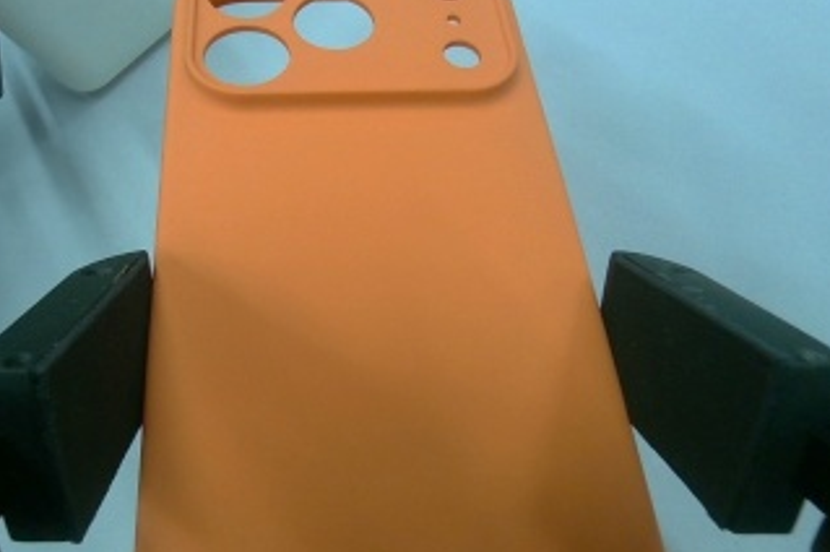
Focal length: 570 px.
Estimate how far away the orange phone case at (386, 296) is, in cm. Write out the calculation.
Real size: about 7.1 cm
Endpoints: (157, 296), (594, 296)
Size in pixels = 594 - 157 = 437 px
Distance = focal length * real size / size in pixels = 570 * 7.1 / 437 = 9.3 cm
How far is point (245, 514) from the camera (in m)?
0.079
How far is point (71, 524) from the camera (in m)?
0.070
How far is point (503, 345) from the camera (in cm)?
8.9
